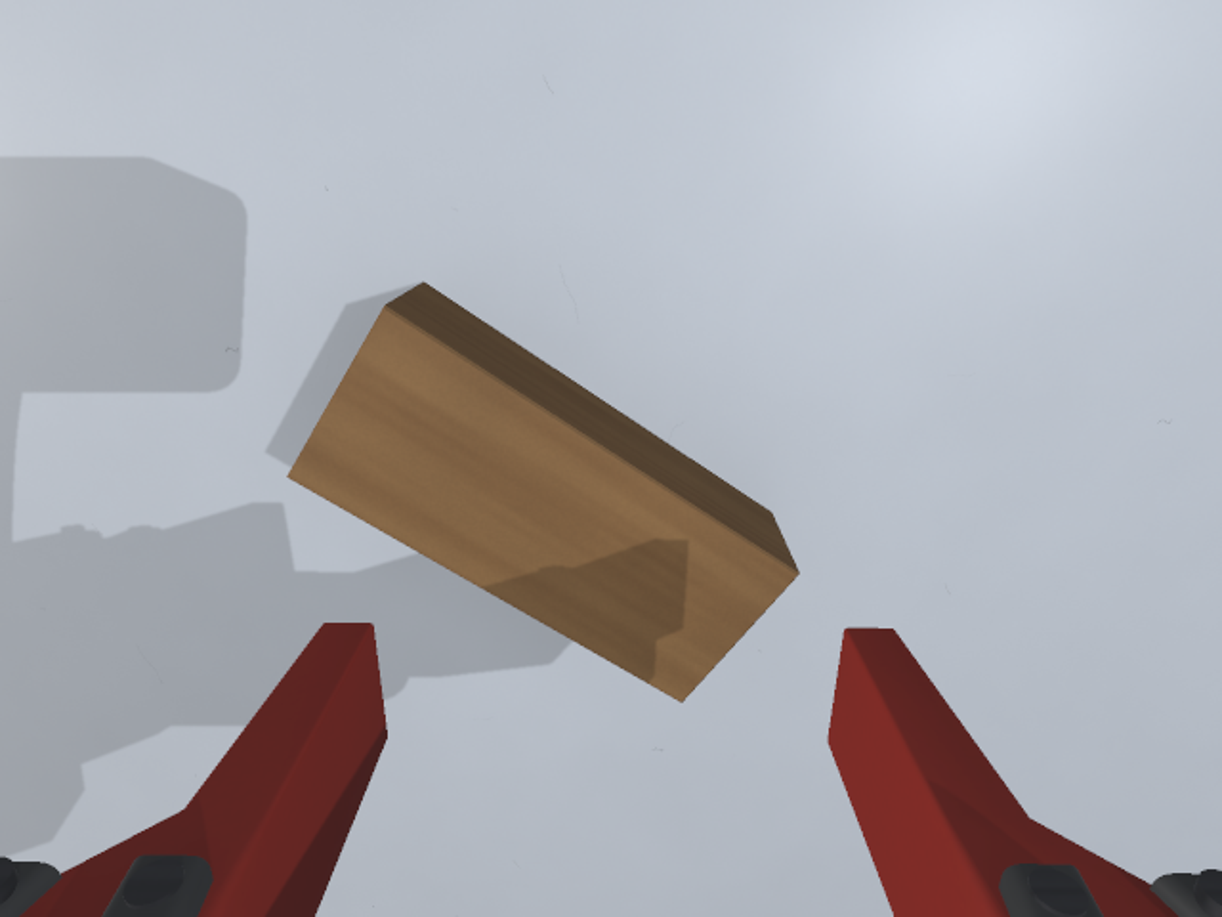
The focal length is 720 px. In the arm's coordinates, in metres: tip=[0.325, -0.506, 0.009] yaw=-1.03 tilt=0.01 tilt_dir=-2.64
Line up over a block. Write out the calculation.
Block: pixel (543, 495)
Where the gripper would land: (609, 536)
Gap right in the image ≈ -0.014 m
Gap up in the image ≈ 0.010 m
Image right, in the arm's axes = (cos(yaw), sin(yaw)) = (cos(-1.03), sin(-1.03)) = (0.515, -0.857)
Image up, in the arm's axes = (-sin(yaw), cos(yaw)) = (0.857, 0.515)
Move = gap right × image right + gap up × image up = -0.014 × (0.515, -0.857) + 0.010 × (0.857, 0.515) = (0.001, 0.017) m
Goal = tip + move = (0.325, -0.506) + (0.001, 0.017) = (0.326, -0.489) m
Length of the move = √(0.001² + 0.017²) = 0.017 m
Lined up to begin with (within 0.02 m)? 0.017 < 0.02, so yes
